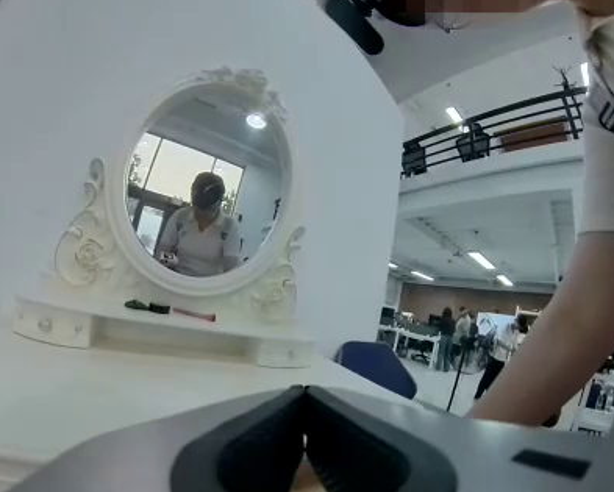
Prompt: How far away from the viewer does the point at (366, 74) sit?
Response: 102.7 cm

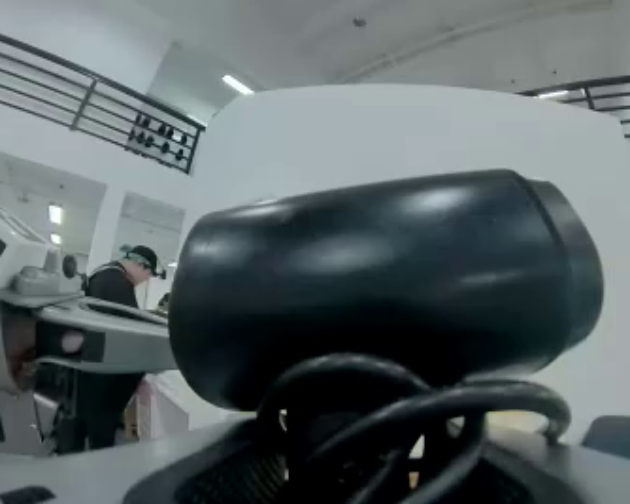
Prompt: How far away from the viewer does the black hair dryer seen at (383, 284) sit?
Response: 7.9 cm

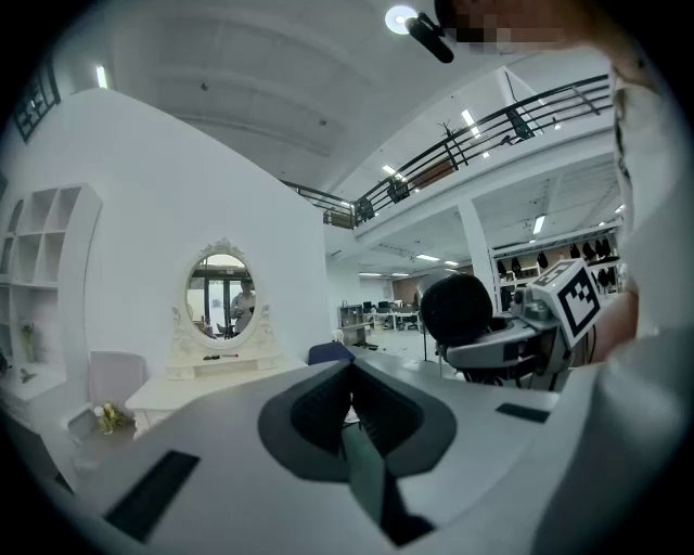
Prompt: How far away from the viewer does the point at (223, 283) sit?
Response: 92.0 cm

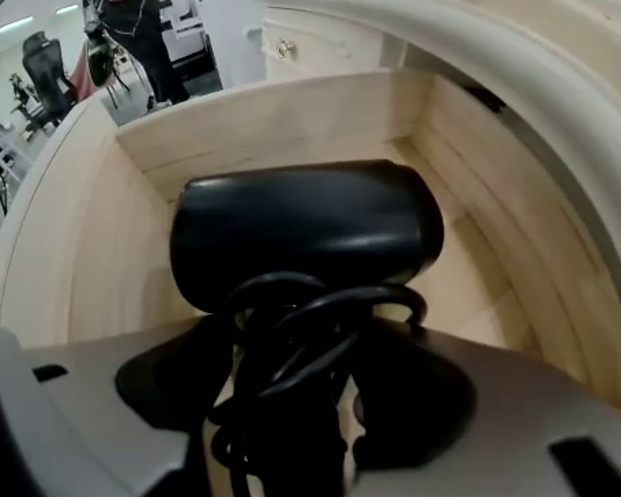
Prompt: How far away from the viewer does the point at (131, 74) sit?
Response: 150.5 cm

